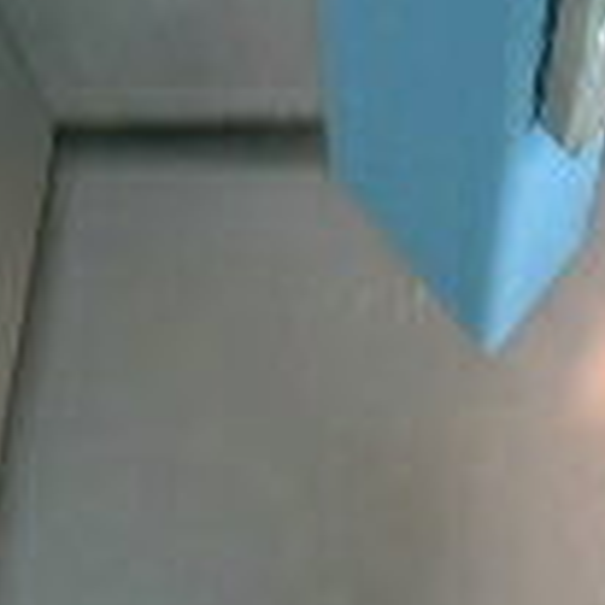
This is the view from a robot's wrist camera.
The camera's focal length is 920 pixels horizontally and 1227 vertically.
measured depth of the surface at (243, 402): 30 centimetres
the surface at (367, 484)-the surface at (161, 179) closer to camera: the surface at (367, 484)
the surface at (490, 478) observed depth: 29 centimetres
